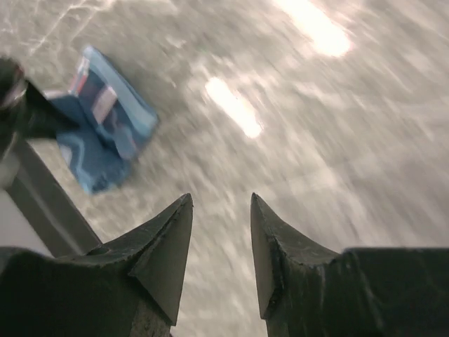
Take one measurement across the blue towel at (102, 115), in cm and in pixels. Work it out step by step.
Real span ~ 11.2 cm
Opposite edges: (62, 153), (132, 88)
Apparent span = sqrt((132 - 62)**2 + (153 - 88)**2) = 96 px
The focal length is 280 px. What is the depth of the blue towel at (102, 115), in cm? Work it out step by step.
Distance from the camera = focal length * real span / apparent span = 280 * 11.2 / 96 = 32.7 cm
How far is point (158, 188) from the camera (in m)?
0.330
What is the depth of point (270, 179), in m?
0.267
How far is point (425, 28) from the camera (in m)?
0.192
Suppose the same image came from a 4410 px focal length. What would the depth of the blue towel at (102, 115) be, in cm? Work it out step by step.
Distance from the camera = focal length * real span / apparent span = 4410 * 11.2 / 96 = 514.5 cm
